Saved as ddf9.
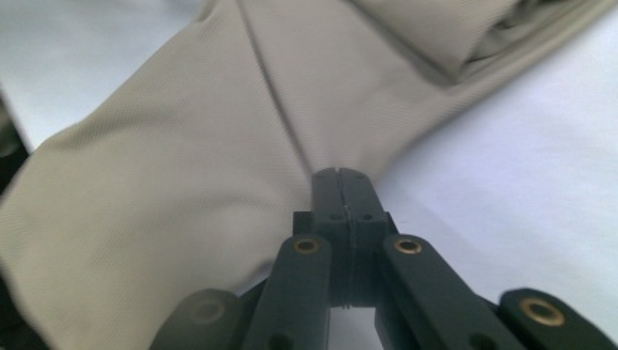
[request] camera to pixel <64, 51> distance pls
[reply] approximately 16.5 centimeters
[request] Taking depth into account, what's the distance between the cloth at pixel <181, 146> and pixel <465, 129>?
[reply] approximately 11.7 centimeters
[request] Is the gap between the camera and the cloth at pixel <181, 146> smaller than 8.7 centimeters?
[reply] no
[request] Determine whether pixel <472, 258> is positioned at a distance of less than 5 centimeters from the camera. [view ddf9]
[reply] no
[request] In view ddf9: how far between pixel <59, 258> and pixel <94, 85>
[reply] approximately 9.4 centimeters
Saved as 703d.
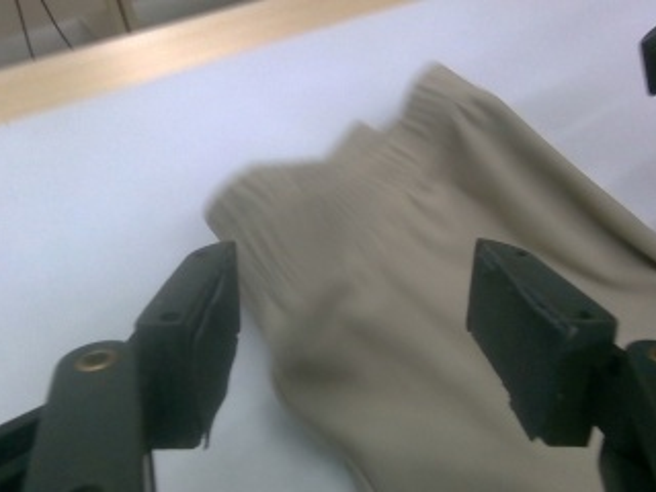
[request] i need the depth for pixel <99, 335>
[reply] approximately 15.3 centimeters
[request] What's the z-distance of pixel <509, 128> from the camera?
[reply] approximately 18.7 centimeters
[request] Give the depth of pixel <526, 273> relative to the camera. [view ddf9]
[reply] approximately 11.3 centimeters
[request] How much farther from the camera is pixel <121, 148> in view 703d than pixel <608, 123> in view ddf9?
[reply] 8.0 centimeters
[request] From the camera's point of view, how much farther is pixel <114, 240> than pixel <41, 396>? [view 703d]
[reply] approximately 3.9 centimeters
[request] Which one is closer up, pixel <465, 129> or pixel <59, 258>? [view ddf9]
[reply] pixel <59, 258>
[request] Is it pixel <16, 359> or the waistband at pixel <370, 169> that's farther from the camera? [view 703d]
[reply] the waistband at pixel <370, 169>
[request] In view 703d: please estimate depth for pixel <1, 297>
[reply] approximately 16.0 centimeters
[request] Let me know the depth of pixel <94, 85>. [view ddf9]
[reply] approximately 15.5 centimeters
